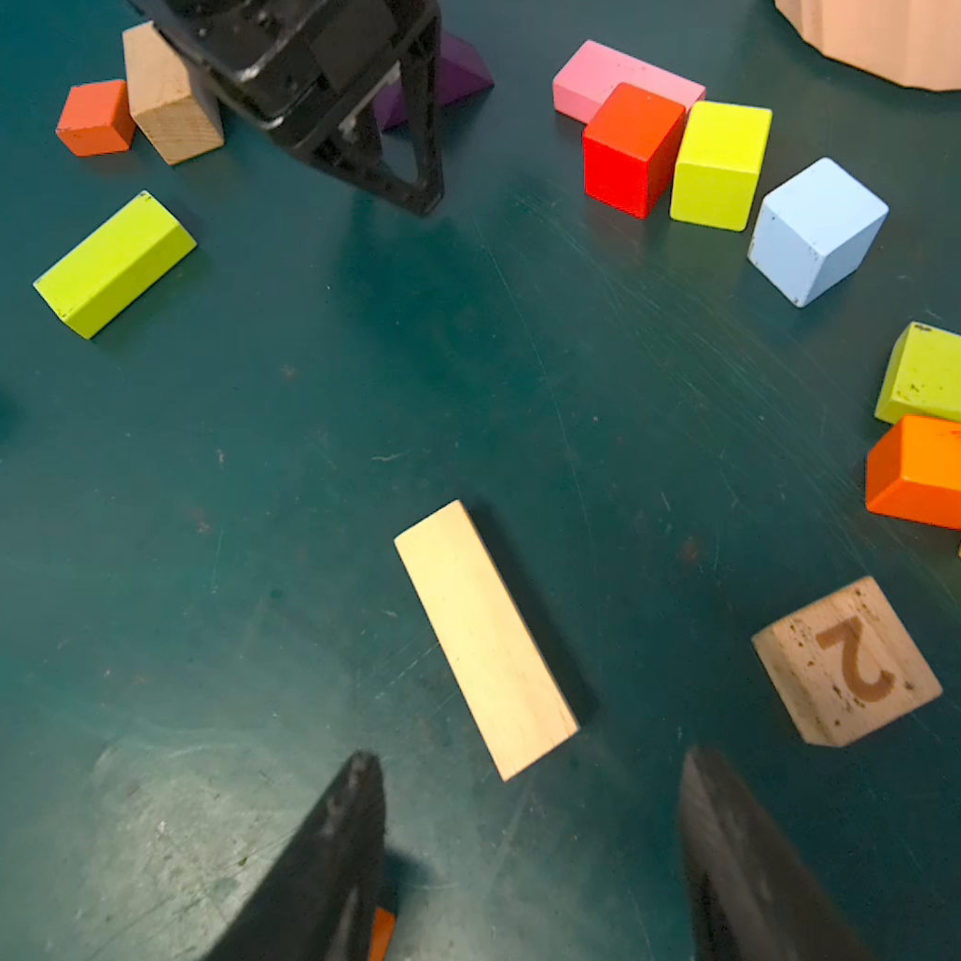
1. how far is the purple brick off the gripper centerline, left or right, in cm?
Left by 2.8 cm.
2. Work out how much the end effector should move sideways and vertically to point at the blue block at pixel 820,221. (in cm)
Right by 10.2 cm, up by 5.3 cm.
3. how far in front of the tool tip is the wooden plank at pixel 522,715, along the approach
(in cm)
6.5 cm.
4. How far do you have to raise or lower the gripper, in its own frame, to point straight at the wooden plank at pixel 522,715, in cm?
Down by 5.9 cm.
